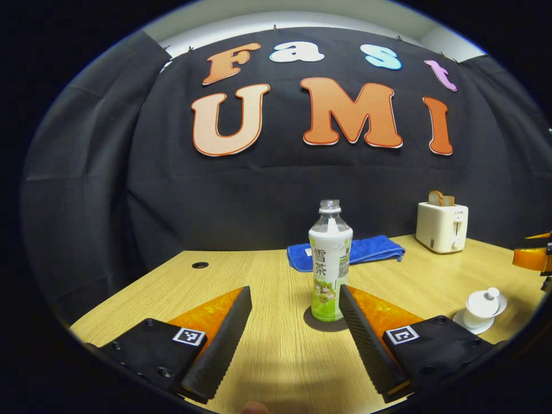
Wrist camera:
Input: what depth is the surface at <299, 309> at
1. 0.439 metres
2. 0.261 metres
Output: 2.
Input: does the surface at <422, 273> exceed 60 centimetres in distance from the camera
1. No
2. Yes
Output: 1.
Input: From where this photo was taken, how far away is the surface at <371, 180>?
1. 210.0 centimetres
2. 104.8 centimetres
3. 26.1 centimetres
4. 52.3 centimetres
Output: 4.
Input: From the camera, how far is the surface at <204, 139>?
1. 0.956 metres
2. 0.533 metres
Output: 2.
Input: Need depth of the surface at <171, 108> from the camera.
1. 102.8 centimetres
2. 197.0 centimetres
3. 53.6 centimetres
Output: 3.
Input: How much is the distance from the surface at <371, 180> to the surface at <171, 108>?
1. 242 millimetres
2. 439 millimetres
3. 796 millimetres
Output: 3.
